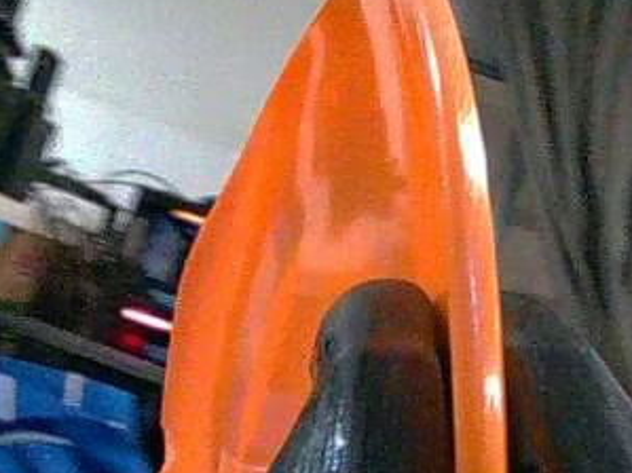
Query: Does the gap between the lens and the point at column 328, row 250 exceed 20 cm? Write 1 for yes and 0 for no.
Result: 0
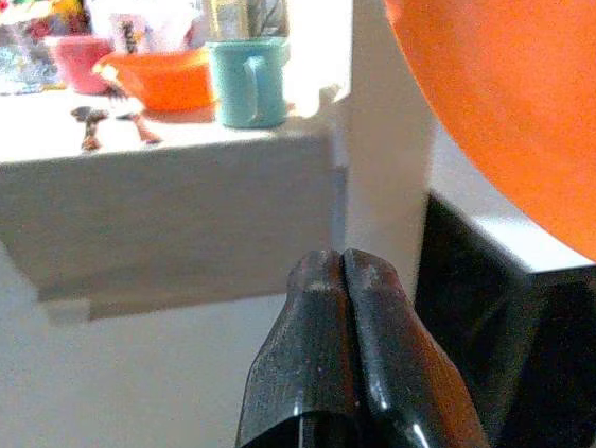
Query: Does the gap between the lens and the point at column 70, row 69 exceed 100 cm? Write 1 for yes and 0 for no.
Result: 0
